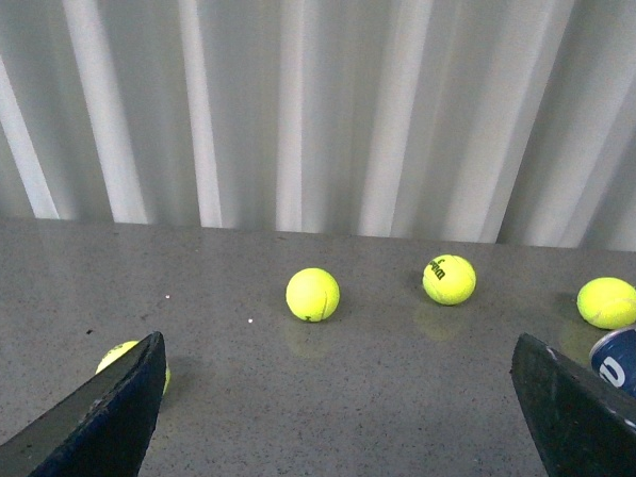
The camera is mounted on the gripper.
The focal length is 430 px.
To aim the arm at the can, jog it 29.3 cm to the right and 20.9 cm down.
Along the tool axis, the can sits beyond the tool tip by 22.4 cm.
